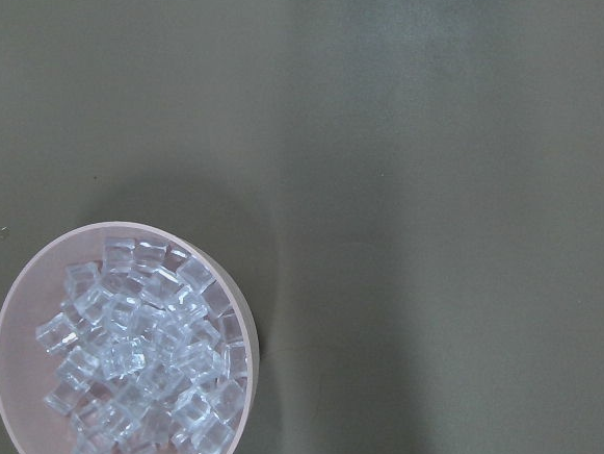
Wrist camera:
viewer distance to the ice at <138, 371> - 36.5cm.
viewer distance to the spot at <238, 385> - 35.1cm.
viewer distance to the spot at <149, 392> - 36.7cm.
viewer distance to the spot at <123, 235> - 36.5cm.
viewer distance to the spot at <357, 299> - 39.1cm.
